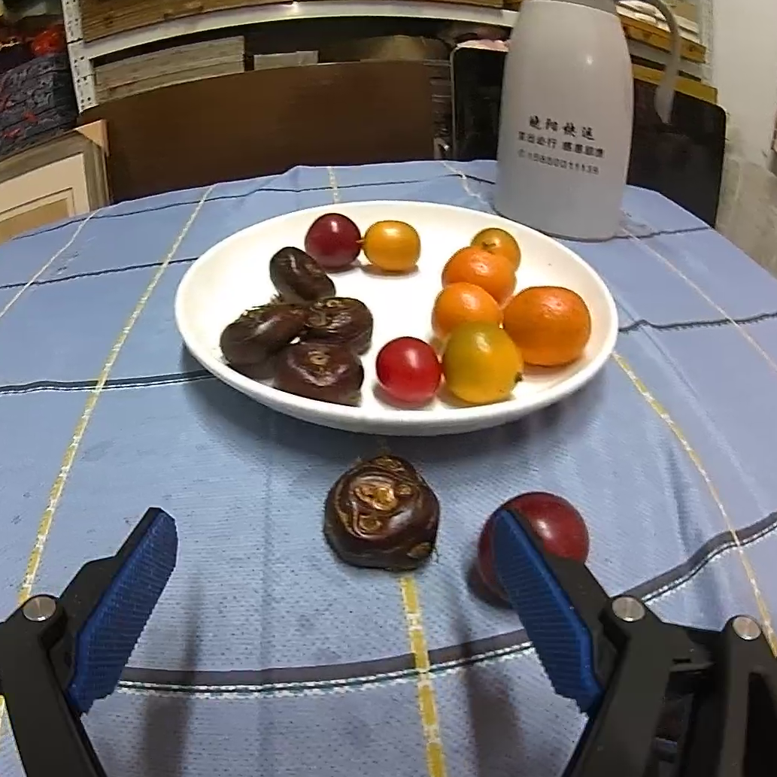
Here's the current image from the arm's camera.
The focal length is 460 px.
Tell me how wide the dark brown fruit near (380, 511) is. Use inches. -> 1.6 in
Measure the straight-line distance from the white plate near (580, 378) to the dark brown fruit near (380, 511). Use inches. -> 4.0 in
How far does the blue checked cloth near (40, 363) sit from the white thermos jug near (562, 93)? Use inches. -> 18.5 in
